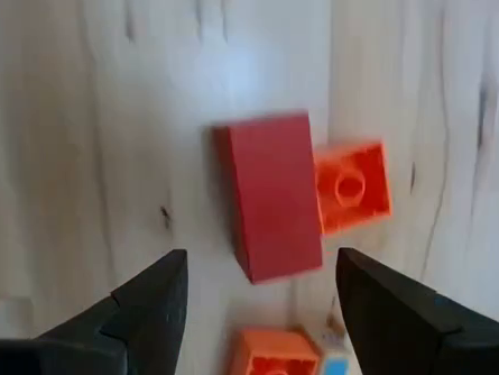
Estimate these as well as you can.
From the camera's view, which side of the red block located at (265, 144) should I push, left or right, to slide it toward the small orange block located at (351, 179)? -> Left.
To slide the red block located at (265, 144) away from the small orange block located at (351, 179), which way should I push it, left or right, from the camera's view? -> Left.
